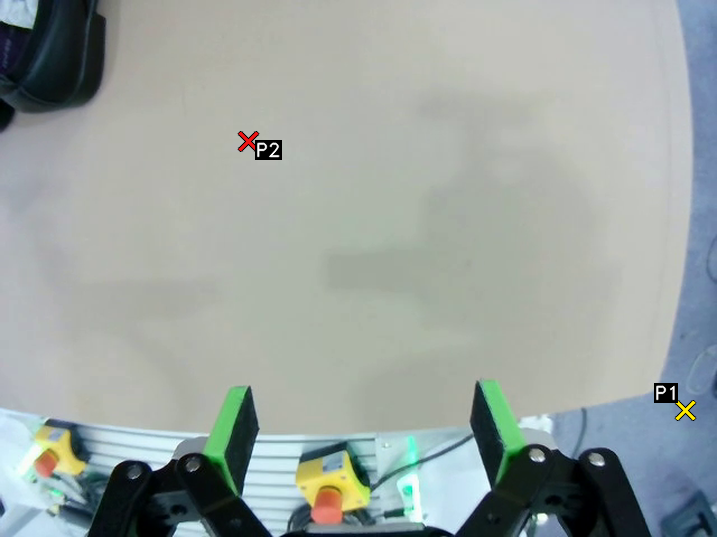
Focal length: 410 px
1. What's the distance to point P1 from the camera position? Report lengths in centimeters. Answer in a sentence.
Judging by eye, point P1 is 141.7 centimetres from the camera.
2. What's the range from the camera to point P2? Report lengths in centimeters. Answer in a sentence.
Along the camera's viewing axis, point P2 is 27.0 centimetres out.
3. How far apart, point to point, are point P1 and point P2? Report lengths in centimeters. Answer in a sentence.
The real-world distance between point P1 and point P2 is approximately 212.7 centimetres.
